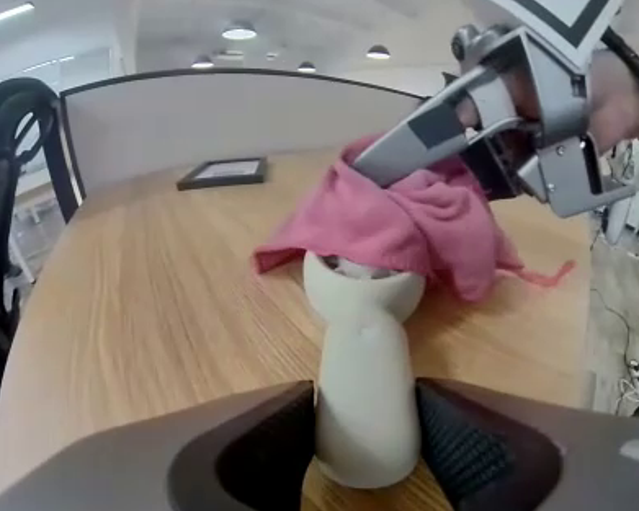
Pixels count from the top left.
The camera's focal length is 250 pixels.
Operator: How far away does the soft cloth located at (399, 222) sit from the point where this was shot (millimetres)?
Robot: 129 millimetres
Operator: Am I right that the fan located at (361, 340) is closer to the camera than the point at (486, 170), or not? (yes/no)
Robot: Yes
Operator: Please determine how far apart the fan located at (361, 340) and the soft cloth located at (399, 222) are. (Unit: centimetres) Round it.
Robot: 7 centimetres
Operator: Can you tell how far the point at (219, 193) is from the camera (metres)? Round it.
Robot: 0.40 metres
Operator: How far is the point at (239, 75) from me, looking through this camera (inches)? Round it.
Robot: 24 inches
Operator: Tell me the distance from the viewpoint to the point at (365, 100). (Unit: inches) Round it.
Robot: 34 inches
